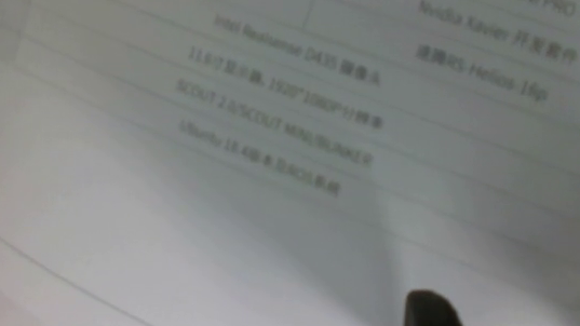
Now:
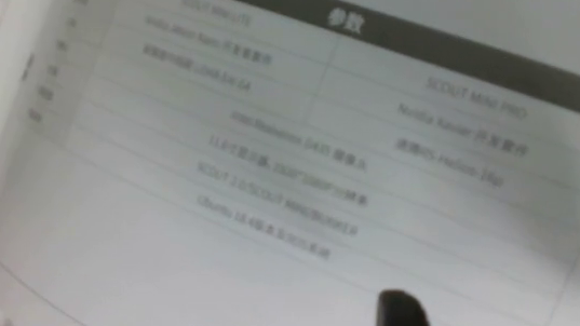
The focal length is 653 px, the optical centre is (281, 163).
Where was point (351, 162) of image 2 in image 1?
[362, 76]
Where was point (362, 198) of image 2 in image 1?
[376, 119]
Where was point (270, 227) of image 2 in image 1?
[268, 157]
